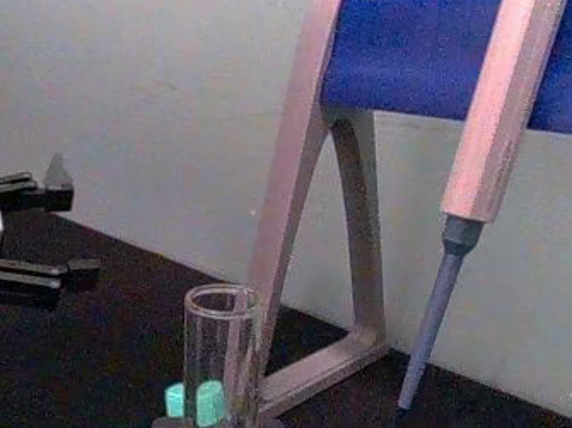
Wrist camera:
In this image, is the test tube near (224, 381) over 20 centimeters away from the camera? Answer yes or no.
No
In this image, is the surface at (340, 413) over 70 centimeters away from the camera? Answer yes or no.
No
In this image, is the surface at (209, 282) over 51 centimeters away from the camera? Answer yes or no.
Yes
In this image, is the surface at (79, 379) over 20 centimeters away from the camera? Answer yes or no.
Yes
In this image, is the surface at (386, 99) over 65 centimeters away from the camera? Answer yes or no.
No
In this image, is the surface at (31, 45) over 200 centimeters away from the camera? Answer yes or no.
No
